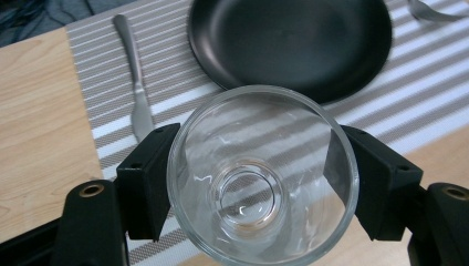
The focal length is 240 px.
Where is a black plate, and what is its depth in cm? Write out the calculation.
Location: (308, 47)
Opposite edges: (194, 51), (388, 51)
Span in pixels = 388 - 194 = 194 px
Physical span ~ 19.5 cm
Distance = focal length * physical span / span in pixels = 240 * 19.5 / 194 = 24.1 cm
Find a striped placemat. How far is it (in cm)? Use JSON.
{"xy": [409, 108], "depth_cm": 24.1}
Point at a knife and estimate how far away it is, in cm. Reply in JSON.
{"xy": [141, 118], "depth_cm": 24.3}
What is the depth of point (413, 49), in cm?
26.4
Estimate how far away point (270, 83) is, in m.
0.245
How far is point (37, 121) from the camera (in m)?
0.249
